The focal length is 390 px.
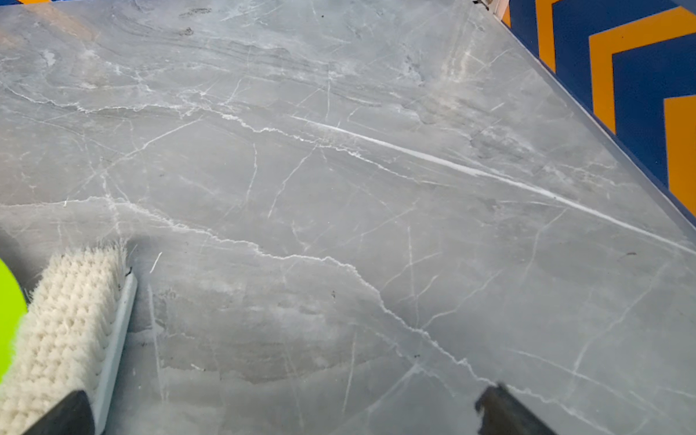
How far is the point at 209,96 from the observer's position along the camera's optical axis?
0.266 meters

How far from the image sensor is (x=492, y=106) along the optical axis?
11.31 inches

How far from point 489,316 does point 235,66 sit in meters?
0.234

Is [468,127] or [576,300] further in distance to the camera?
[468,127]

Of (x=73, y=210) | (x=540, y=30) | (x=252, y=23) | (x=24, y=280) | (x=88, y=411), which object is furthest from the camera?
(x=540, y=30)

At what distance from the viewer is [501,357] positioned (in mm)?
186

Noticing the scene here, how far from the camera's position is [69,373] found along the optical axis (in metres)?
0.130

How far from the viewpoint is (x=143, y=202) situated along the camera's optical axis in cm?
20.8

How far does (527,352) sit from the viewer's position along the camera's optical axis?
0.189 m

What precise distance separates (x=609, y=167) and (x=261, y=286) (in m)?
0.219

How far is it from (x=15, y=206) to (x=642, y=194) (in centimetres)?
35.9

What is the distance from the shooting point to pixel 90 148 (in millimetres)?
226

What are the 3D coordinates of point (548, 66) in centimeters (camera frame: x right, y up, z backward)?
(19.1, 13.9, -40.7)

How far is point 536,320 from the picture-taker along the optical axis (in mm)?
199

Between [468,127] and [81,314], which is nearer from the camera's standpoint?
[81,314]

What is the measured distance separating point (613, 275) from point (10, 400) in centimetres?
26.6

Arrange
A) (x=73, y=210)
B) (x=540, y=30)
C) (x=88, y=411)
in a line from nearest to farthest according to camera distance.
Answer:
(x=88, y=411)
(x=73, y=210)
(x=540, y=30)

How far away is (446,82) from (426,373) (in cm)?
20.1

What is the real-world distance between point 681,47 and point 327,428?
1.072ft

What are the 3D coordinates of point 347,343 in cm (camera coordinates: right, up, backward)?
(-0.2, -5.2, -18.0)

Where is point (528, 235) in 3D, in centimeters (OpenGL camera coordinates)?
(9.2, -0.8, -22.6)

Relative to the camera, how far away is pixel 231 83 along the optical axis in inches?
10.91
